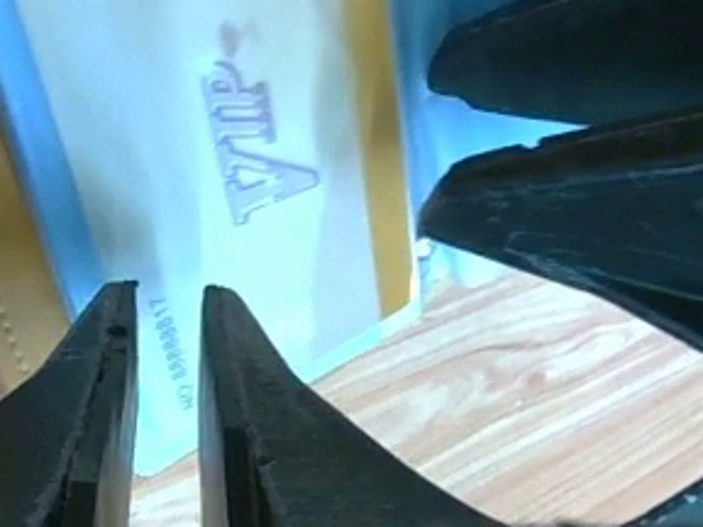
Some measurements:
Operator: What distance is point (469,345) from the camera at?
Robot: 23.2 cm
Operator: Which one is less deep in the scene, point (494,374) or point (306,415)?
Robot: point (306,415)
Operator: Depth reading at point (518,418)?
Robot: 25.7 cm
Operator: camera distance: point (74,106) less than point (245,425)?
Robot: nope
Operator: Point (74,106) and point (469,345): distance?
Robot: 11.9 cm
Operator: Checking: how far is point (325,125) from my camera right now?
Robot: 16.3 cm
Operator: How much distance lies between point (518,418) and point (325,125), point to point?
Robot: 11.7 cm
